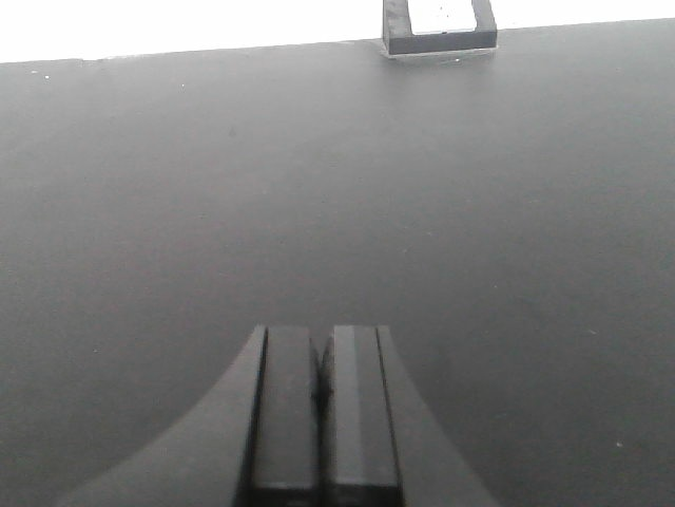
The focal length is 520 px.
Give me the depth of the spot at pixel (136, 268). Roughly 38.4 cm.
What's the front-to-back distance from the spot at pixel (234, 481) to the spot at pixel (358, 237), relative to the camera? It's 30.8 cm deeper.
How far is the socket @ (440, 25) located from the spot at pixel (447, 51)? Close to 3.6 cm.
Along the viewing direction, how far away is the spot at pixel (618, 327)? I'd estimate 30.7 cm.
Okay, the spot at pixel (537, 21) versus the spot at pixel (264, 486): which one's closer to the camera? It's the spot at pixel (264, 486).
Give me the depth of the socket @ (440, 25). It's roughly 73.4 cm from the lens.
